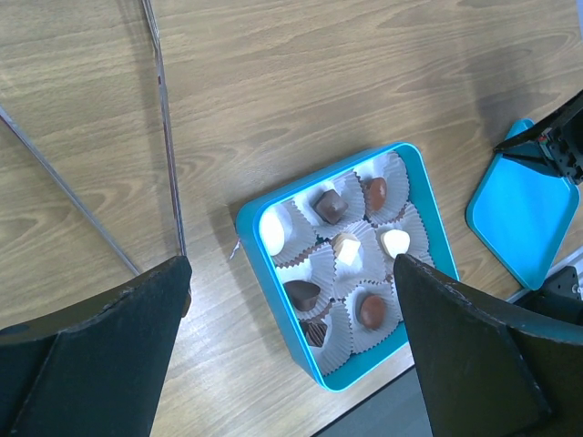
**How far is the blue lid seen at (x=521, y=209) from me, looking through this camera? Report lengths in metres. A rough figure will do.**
0.51 m, roughly.

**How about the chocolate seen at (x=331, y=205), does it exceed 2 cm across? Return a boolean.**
True

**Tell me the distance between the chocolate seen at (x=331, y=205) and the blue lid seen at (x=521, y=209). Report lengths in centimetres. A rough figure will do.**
That's roughly 33 cm.

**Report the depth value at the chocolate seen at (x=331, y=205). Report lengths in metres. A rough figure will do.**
It's 0.35 m away.

